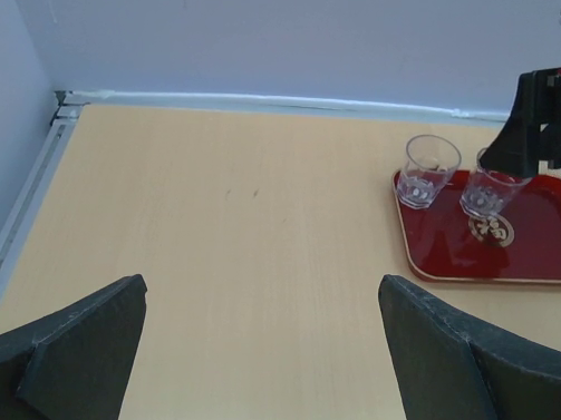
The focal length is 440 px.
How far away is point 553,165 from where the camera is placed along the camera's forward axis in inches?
16.91

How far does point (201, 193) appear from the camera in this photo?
53.4cm

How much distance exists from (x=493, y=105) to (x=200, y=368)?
0.584 m

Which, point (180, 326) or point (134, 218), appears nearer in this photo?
point (180, 326)

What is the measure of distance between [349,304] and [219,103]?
37.2cm

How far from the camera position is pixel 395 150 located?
0.608 metres

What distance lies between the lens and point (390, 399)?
38.9 centimetres

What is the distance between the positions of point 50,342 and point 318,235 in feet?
1.397

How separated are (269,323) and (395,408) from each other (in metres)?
0.141

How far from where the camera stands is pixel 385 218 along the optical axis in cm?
52.7

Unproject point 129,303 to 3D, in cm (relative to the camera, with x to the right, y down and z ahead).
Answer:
(-4.7, 2.9, 13.3)

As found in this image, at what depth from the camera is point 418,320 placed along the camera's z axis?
0.110 m

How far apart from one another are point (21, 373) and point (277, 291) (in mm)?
383

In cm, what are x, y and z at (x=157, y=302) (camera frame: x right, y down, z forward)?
(-12.4, 9.4, 43.6)

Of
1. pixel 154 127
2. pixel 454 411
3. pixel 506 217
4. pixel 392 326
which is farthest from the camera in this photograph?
pixel 154 127

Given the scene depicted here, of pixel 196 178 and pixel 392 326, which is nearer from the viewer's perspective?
pixel 392 326

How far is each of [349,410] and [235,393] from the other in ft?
0.339

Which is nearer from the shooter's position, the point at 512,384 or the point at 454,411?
the point at 512,384

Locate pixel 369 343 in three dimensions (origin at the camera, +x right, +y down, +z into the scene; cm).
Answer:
(8.8, 13.2, 42.2)

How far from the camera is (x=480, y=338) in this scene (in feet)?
0.286

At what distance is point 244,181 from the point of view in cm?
55.1

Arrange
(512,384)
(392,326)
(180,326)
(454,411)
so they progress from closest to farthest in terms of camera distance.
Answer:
(512,384) < (454,411) < (392,326) < (180,326)

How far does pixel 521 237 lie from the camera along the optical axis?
52.0 cm
